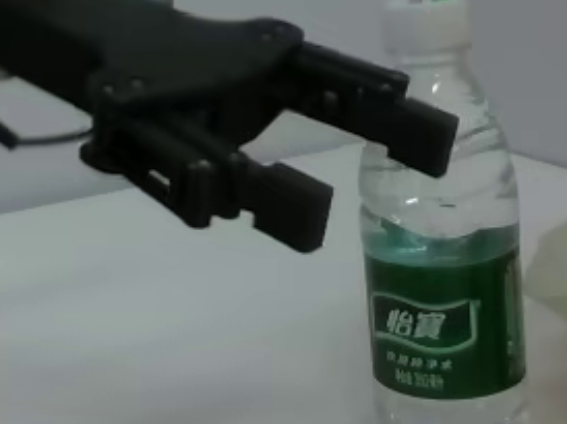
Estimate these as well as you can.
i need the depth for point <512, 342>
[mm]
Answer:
Roughly 488 mm from the viewpoint.
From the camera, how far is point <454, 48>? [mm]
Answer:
464 mm, roughly.
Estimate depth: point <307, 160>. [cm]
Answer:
Roughly 100.1 cm.
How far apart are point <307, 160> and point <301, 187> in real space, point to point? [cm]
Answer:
It comes to 64.7 cm.
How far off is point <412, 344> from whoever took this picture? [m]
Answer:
0.484 m.
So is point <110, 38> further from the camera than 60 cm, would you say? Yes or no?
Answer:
No
